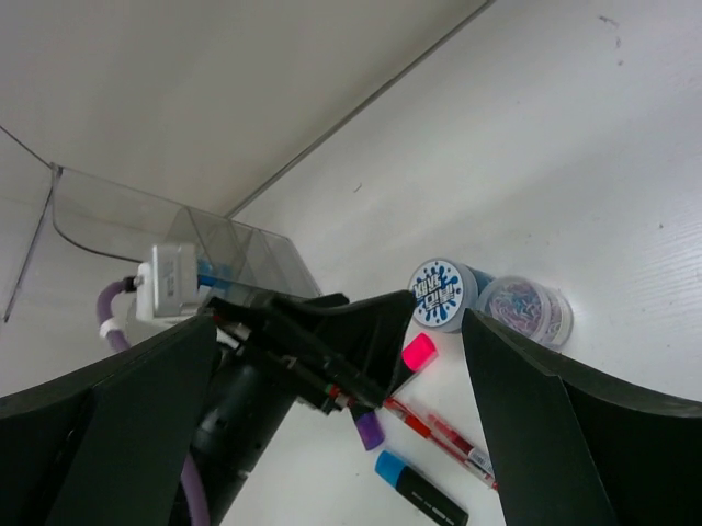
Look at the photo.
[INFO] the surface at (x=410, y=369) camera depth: 44.9 centimetres
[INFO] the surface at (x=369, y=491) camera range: 46.6 centimetres
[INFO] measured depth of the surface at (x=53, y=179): 49.1 centimetres
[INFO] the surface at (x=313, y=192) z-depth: 68.1 centimetres
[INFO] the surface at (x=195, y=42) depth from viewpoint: 54.0 centimetres
